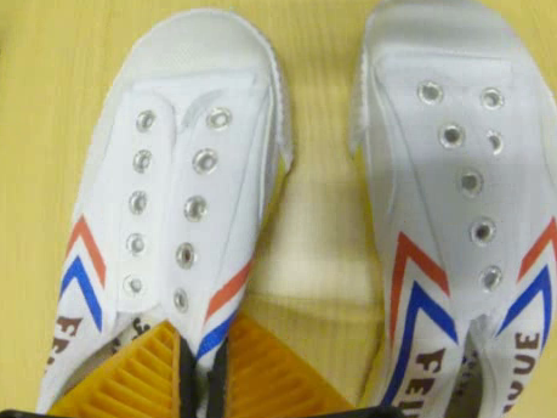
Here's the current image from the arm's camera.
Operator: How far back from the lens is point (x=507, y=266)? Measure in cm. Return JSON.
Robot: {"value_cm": 11.1}
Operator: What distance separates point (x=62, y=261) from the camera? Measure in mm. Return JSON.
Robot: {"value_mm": 189}
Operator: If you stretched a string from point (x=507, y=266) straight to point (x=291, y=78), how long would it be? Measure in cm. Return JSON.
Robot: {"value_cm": 13.8}
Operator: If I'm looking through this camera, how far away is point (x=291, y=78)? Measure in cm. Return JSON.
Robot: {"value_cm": 18.2}
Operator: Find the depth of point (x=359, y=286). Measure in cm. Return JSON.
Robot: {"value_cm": 17.0}
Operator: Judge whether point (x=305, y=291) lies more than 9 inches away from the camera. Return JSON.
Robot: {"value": false}
